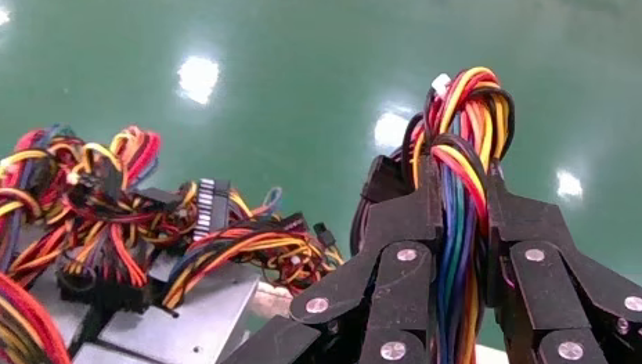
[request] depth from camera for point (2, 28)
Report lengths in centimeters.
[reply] 217.7
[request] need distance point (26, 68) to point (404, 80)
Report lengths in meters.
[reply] 1.394
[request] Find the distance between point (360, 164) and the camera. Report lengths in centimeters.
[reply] 208.7
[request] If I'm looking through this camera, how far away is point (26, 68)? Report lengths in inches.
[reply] 80.6
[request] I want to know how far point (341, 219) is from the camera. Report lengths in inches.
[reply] 73.2
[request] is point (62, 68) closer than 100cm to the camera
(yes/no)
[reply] no
